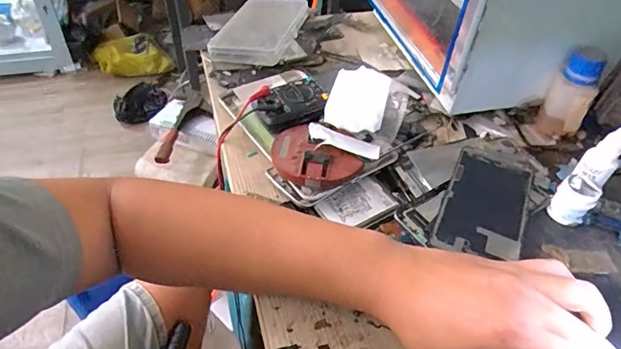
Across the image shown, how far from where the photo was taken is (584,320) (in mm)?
290

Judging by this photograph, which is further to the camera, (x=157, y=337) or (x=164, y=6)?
(x=164, y=6)

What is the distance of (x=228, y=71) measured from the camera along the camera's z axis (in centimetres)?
60.0

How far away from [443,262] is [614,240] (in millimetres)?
202

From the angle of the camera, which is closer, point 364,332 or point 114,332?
point 364,332

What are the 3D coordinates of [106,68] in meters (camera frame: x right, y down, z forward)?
(-0.839, -0.435, 1.790)

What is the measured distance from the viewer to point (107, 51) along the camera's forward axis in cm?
170.8

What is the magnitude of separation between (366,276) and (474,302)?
7.4 cm

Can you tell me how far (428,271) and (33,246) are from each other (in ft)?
0.885

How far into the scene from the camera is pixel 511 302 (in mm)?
273

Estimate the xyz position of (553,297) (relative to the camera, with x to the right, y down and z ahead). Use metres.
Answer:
(0.160, 0.081, 0.287)

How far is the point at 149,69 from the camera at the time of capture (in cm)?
178.2

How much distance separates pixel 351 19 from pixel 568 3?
13.39 inches

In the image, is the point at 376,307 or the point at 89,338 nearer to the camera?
the point at 376,307

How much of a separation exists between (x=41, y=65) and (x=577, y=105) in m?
1.948

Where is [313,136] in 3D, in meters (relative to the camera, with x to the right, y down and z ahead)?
(0.004, -0.040, 0.461)

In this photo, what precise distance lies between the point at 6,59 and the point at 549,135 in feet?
6.588

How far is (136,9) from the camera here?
202.7 centimetres

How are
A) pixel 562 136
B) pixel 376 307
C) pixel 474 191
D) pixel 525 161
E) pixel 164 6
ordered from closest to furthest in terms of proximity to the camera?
pixel 376 307 → pixel 474 191 → pixel 525 161 → pixel 562 136 → pixel 164 6

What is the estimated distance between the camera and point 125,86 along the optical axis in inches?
67.48

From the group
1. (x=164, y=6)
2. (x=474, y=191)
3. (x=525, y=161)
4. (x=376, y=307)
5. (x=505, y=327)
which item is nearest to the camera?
(x=505, y=327)

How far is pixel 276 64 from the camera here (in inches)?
23.11

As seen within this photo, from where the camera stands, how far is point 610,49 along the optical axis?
1.647ft
